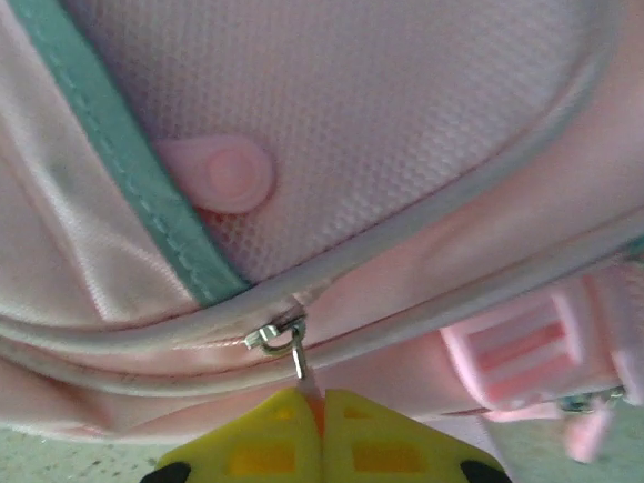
Let me know the depth of the backpack at column 405, row 116. I need it in inches.
It's about 3.4 inches away.
Has the spot at column 339, row 0 got more than 6 inches of space between it and the camera?
no
Along the viewing direction, how far away is the spot at column 565, row 434? I need it in inches.
Roughly 6.7 inches.
